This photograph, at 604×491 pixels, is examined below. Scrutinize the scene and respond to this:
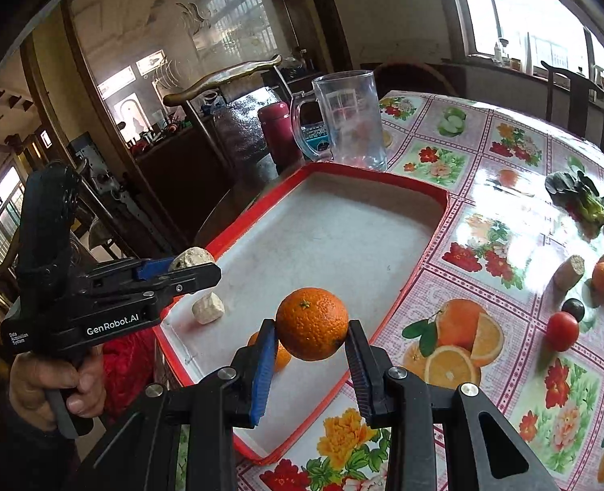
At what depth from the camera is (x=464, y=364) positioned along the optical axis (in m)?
0.138

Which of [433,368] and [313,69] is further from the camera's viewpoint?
[313,69]

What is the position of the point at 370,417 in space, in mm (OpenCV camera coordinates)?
(21, 52, 61)

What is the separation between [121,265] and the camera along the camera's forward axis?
0.169m

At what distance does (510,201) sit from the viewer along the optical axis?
22.8cm

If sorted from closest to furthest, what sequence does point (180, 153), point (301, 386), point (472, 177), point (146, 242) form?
point (301, 386) < point (472, 177) < point (180, 153) < point (146, 242)

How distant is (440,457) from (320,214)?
27.6 centimetres

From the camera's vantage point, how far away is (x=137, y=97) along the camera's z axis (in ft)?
10.683

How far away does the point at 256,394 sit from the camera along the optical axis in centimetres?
7.0

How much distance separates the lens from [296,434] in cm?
11.8

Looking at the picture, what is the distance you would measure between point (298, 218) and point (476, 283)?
216 millimetres

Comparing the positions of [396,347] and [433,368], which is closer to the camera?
[433,368]

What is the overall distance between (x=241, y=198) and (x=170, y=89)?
14.328 ft

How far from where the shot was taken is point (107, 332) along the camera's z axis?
96mm

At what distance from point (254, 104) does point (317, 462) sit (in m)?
0.796

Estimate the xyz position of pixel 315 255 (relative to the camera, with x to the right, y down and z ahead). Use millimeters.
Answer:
(14, 10, 257)

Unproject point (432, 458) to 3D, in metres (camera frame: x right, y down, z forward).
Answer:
(0.031, 0.050, 0.036)

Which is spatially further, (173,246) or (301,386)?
(173,246)

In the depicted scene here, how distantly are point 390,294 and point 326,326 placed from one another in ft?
0.379

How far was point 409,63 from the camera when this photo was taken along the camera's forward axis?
3.959ft

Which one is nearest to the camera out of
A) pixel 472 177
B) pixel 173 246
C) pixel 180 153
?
pixel 472 177

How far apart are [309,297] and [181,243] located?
50.53 inches

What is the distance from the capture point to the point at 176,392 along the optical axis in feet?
0.221
